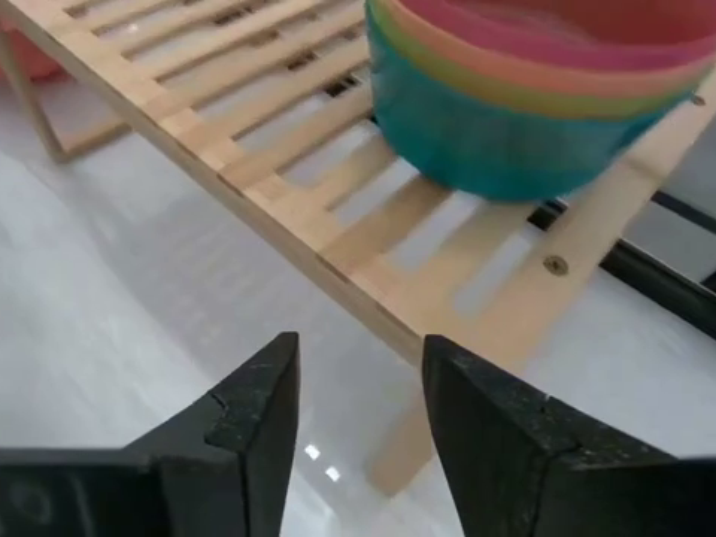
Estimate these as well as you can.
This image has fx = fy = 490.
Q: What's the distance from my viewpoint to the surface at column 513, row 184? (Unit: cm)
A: 18.1 centimeters
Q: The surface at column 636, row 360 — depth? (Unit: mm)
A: 356 millimeters
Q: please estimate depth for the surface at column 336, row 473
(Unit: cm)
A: 28.5 centimeters
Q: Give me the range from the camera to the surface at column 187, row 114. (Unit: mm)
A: 207 millimeters
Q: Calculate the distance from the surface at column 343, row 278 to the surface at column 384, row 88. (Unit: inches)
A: 3.0 inches
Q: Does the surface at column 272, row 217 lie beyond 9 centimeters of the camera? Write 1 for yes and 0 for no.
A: 1
